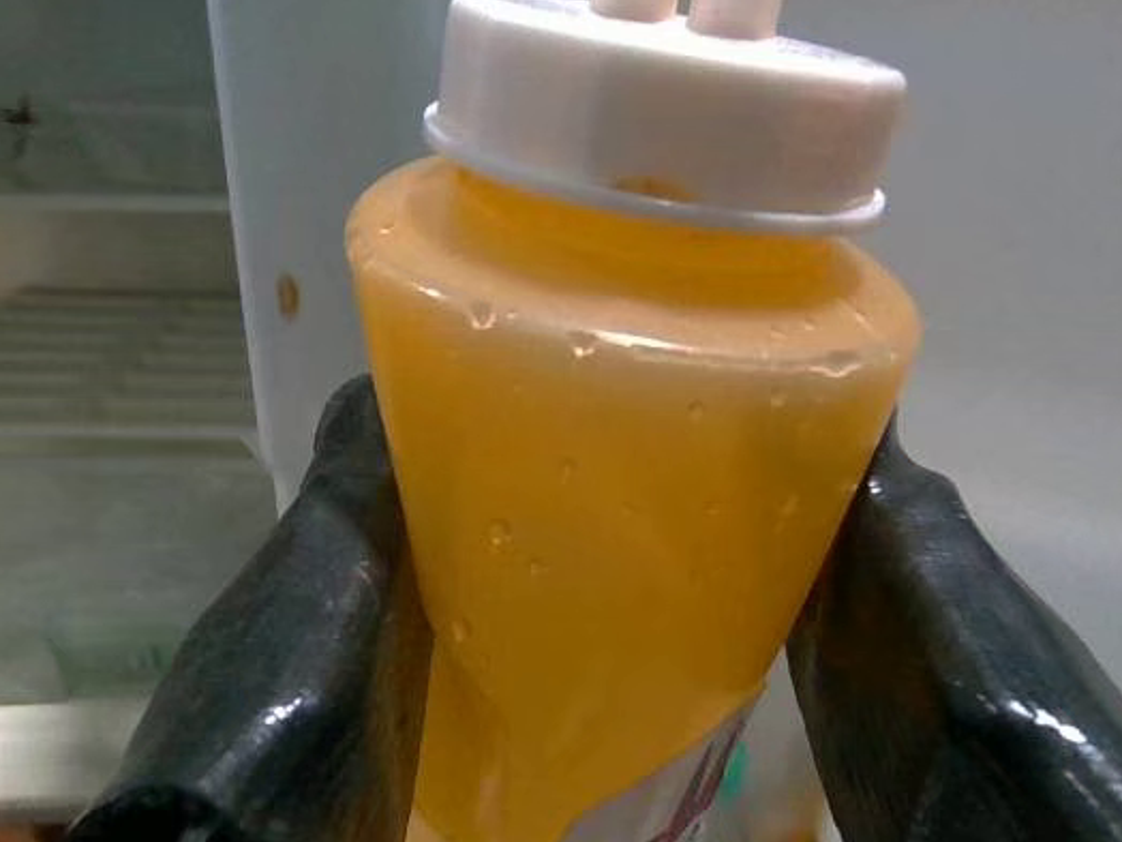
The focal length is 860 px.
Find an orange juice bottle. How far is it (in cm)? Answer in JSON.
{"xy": [637, 350], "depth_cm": 5.7}
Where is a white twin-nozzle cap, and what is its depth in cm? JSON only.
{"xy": [607, 99], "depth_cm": 5.7}
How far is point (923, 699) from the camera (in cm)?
6.0
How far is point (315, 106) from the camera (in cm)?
26.8
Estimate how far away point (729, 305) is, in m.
0.061
